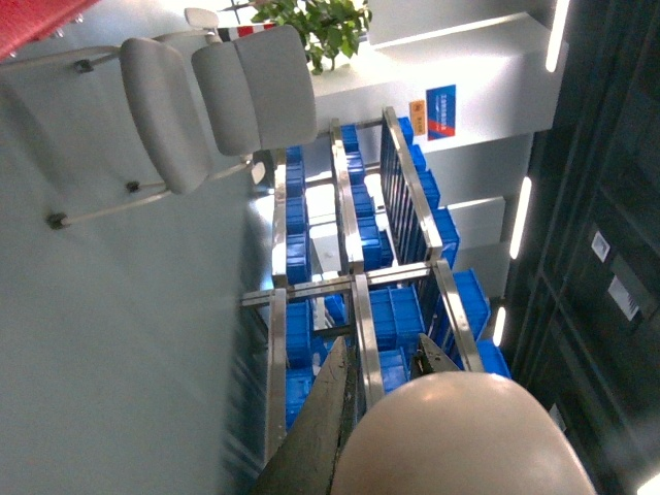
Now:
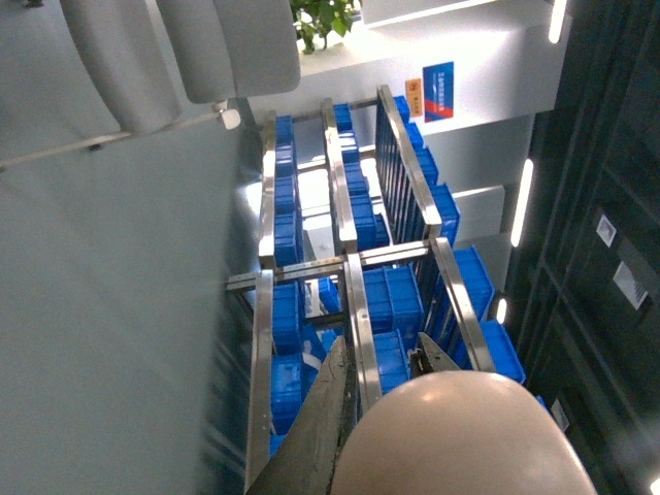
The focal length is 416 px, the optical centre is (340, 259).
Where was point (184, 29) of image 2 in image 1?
[217, 93]
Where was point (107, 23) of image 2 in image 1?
[162, 107]
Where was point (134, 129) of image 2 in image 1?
[181, 191]
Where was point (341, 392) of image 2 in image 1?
on the gripper
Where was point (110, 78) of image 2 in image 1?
[163, 153]
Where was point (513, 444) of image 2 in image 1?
on the gripper
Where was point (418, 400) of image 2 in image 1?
on the gripper
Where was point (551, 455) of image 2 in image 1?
on the gripper
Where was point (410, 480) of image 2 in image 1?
on the gripper
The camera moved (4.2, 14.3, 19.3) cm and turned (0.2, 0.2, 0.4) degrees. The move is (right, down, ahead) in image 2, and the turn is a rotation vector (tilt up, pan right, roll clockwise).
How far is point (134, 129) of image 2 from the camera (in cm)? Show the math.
Same point in image 1: (181, 191)
Lens distortion: small
Without the rotation = (181, 191) rotated by (-0.2, -0.2, -0.4) degrees = (179, 194)
Disparity in y = 194 − 129 = 65 px
Pixels from centre = 194 − 259 = -65 px
Depth = (focal length × move down − pixels from centre × move ahead) / disparity = (416 × 14.3 − (-65) × 19.3) / 65 = (5948.8 − (-1254.5)) / 65 = 7203.3 / 65 = 110.8 cm
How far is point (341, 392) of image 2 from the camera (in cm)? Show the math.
Same point in image 1: it moves with the camera, so can't triangulate
Estimated depth ≈ 8.0 cm
